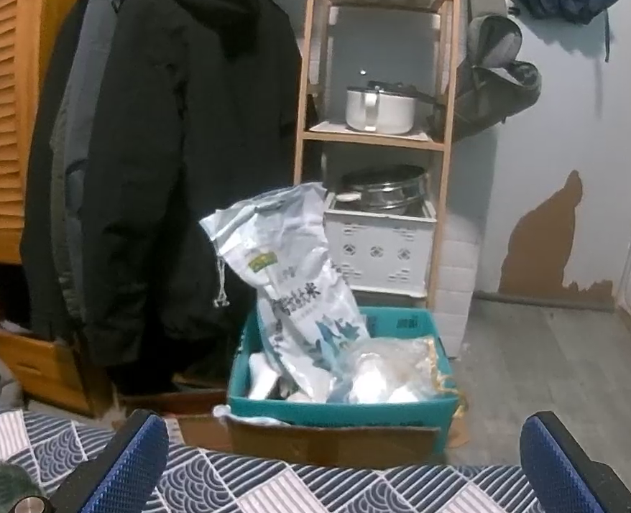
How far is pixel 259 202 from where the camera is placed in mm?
689

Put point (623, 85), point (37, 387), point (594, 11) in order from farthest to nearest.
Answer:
point (623, 85), point (594, 11), point (37, 387)

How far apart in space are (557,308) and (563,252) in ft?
0.813

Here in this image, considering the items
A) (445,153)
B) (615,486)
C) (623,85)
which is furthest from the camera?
(623,85)

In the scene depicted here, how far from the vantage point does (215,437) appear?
835mm

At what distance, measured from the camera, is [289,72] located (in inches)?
37.62

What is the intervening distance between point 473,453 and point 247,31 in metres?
1.107

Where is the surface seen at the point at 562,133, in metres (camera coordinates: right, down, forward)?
(0.916, -0.481, 1.444)

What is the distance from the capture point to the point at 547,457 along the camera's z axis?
0.280 feet

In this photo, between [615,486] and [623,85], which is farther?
[623,85]

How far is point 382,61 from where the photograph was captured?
104.1 cm

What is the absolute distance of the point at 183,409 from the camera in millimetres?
905

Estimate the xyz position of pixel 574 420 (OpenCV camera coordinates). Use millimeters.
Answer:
(738, 459, 1048)

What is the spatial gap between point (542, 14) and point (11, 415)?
5.922 ft

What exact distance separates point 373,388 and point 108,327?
46.5 cm

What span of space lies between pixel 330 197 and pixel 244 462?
0.621 m

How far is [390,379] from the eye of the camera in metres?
0.669

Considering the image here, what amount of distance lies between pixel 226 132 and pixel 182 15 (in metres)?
0.236

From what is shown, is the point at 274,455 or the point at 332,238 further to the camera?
the point at 332,238

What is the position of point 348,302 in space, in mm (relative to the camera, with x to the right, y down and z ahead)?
(59, 84, 802)

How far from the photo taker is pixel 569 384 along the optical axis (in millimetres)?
1204

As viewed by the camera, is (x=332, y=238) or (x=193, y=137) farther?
(x=332, y=238)

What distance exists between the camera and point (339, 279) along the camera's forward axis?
806 millimetres
